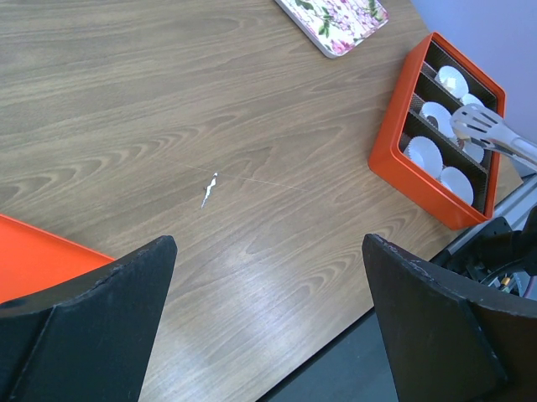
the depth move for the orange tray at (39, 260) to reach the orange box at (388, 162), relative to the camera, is farther
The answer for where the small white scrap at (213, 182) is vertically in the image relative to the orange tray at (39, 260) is up.
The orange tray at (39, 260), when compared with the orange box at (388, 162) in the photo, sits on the left.
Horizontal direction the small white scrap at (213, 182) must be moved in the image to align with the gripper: right.
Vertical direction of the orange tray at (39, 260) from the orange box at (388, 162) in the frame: down
